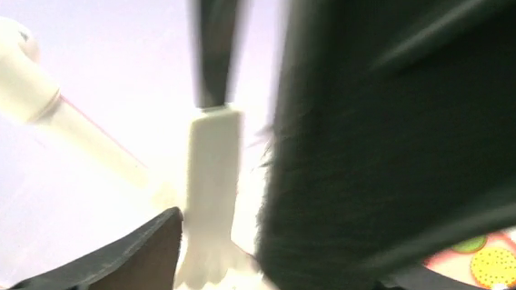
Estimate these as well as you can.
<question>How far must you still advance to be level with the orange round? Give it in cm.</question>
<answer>~8.8 centimetres</answer>
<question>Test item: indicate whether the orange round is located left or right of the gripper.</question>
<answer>right</answer>
